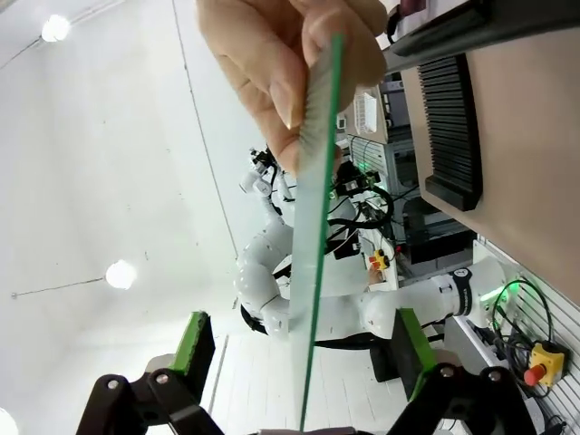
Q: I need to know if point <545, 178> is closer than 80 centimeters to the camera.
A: yep
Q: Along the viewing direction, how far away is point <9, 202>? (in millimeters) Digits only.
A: 3615
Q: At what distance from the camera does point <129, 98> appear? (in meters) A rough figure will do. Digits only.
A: 4.49
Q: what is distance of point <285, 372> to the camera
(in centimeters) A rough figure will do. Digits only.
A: 354
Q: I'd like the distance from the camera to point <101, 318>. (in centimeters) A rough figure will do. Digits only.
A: 502
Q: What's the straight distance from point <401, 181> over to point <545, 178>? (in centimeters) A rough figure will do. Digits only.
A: 146
